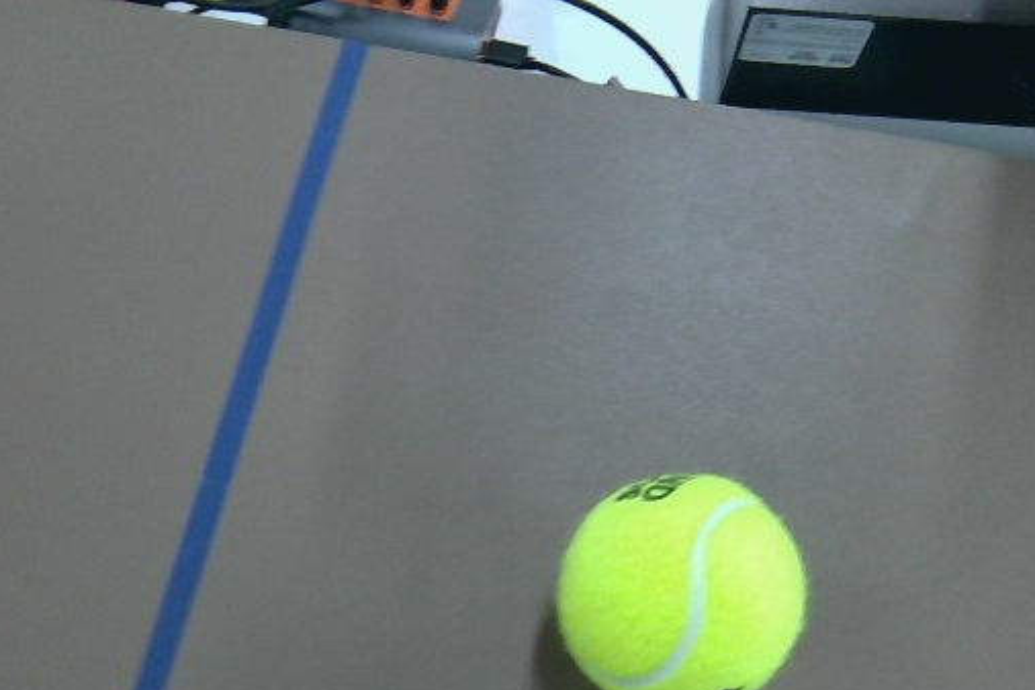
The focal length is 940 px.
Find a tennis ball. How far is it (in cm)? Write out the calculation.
Location: (682, 590)
Edges: (557, 594), (804, 594)
Apparent size = 804 - 557 = 247 px
Real size ~ 6.4 cm
Distance = focal length * real size / apparent size = 940 * 6.4 / 247 = 24.4 cm
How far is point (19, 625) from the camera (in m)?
0.267
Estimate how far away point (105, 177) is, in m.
0.312
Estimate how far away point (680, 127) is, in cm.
32.8
